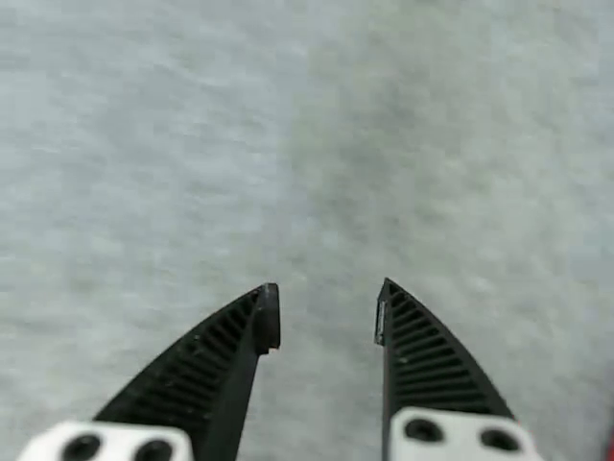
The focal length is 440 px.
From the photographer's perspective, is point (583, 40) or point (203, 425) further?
point (583, 40)

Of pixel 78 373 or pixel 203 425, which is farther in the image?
pixel 78 373

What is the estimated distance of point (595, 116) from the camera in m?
0.25

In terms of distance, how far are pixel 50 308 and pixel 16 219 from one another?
45 millimetres

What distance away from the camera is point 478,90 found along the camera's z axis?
9.58 inches

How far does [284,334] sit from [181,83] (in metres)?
0.14

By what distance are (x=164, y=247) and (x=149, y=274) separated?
15 mm

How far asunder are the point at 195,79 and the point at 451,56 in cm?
13.9

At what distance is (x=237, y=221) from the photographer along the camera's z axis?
0.727ft

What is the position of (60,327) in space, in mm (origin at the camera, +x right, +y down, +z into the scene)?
(-112, 48, 208)

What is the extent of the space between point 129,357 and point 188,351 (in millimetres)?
131

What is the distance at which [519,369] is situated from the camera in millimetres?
243

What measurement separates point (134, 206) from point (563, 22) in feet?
0.86

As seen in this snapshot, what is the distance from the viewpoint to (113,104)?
21.3cm

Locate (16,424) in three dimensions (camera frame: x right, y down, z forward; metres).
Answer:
(-0.131, 0.093, 0.204)

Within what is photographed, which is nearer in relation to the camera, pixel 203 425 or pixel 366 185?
pixel 203 425

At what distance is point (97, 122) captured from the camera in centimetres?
21.2

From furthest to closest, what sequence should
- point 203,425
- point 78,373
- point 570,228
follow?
point 570,228, point 78,373, point 203,425

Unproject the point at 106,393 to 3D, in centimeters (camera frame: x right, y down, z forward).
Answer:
(-9.1, 8.0, 21.1)

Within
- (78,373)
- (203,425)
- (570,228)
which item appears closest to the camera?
(203,425)

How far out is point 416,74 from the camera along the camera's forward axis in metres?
0.24

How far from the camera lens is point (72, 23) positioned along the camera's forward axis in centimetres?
21.1

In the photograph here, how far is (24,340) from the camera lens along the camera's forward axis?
0.21 meters
